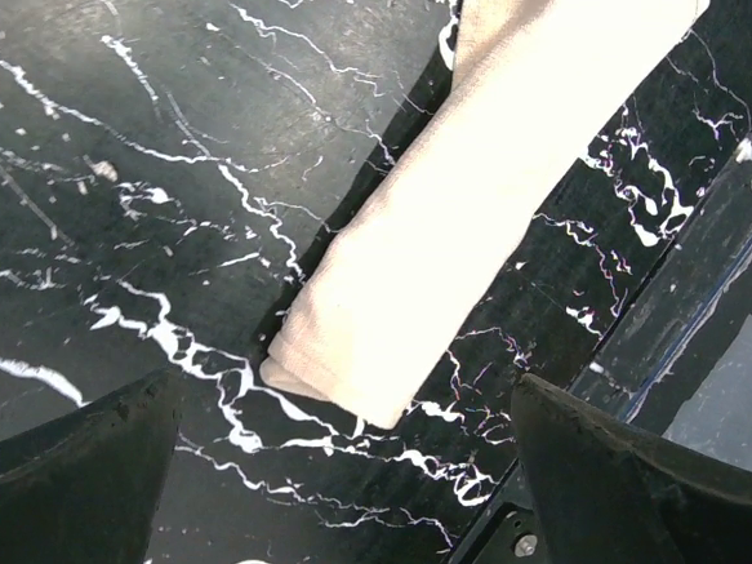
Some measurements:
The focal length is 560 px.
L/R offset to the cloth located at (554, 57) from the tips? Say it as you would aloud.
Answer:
right by eighty-five millimetres
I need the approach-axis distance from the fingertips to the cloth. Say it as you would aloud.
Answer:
one hundred forty-three millimetres
